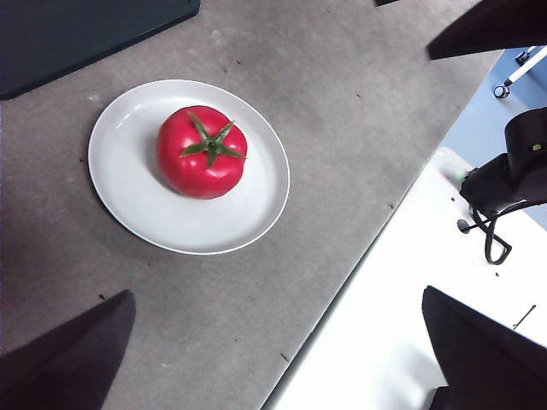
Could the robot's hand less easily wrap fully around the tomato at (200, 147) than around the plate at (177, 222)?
no
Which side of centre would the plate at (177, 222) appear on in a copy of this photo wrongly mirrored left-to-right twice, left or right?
left
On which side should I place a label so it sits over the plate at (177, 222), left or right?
left
